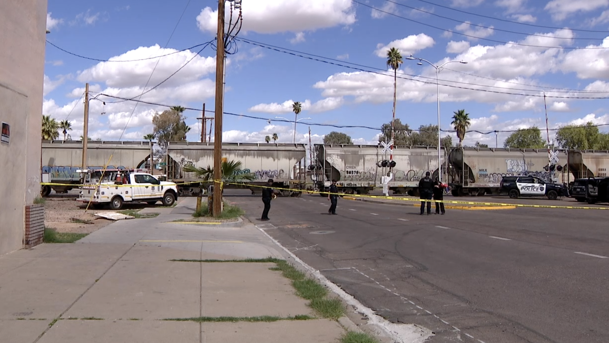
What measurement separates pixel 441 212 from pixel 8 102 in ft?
55.4

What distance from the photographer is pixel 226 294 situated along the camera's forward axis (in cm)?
723

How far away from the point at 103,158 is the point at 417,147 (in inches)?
1049

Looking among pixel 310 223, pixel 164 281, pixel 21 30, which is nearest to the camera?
pixel 164 281

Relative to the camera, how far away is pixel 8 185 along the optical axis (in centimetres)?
933

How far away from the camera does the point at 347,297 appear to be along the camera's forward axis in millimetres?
7539

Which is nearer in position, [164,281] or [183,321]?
[183,321]

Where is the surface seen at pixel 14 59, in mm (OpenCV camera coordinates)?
(-5483, -2122, 9695)

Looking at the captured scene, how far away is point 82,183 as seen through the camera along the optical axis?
28.0m

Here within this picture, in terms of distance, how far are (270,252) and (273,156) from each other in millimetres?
31054

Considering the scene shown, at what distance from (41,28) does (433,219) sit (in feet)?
46.5

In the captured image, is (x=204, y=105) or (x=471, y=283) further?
(x=204, y=105)

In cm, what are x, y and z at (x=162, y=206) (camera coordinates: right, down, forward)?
(-761, 185, 2742)

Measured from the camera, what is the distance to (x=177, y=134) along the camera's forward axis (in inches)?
3022

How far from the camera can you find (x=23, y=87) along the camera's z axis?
33.3 feet

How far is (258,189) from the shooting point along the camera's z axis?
42969 mm

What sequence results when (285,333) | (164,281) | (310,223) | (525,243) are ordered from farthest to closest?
(310,223), (525,243), (164,281), (285,333)

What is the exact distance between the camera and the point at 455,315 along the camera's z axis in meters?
6.59

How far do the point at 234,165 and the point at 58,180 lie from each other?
23013 mm

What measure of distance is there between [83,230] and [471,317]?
11826 millimetres

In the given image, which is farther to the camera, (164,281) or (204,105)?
(204,105)

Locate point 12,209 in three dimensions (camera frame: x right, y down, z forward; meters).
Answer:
(-5.44, 0.70, 9.54)

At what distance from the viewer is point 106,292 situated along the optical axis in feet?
23.0
